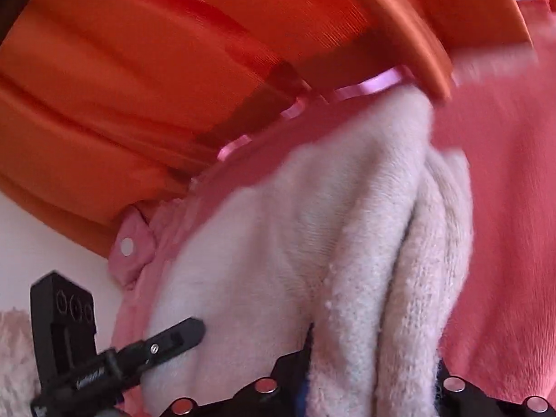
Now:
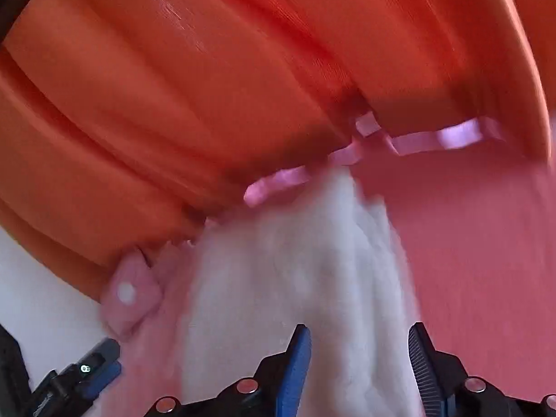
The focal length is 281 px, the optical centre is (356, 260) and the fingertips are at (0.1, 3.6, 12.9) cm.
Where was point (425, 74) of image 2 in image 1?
[331, 37]
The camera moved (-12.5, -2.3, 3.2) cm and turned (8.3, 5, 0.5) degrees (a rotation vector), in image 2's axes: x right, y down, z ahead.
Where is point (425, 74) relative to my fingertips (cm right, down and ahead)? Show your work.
In image 1: (331, 37)
Lens distortion: too large to triangulate
Estimated depth ≈ 23.9 cm
Right of the camera ≈ 7.2 cm
Down from the camera ≈ -19.4 cm
From the fingertips = (right, down, depth) - fingertips = (7.2, -19.4, 23.9) - (0.1, 3.6, 12.9) = (7.1, -23.0, 11.0) cm
Between the fingers? no
